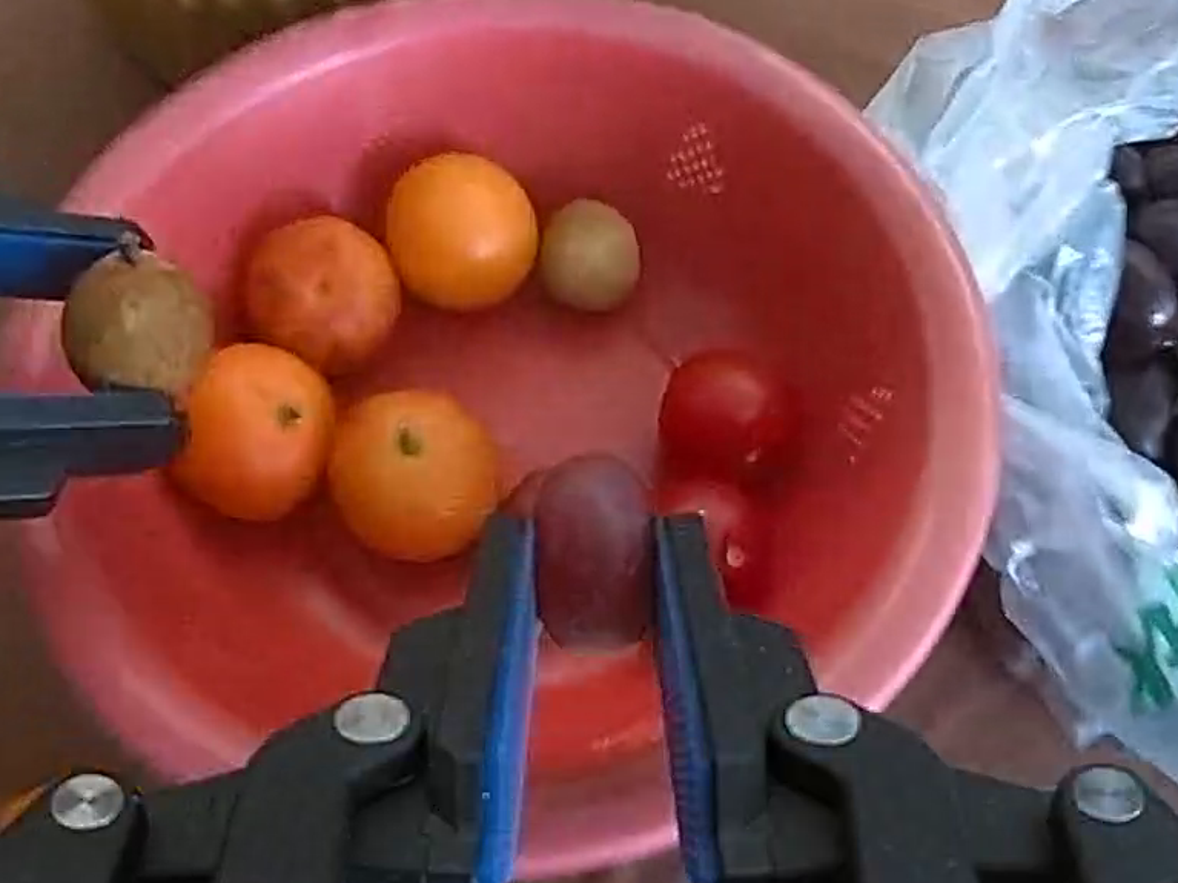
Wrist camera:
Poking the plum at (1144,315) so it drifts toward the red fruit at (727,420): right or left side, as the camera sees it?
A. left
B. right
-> B. right
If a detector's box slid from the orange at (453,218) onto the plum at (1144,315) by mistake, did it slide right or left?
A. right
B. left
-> A. right
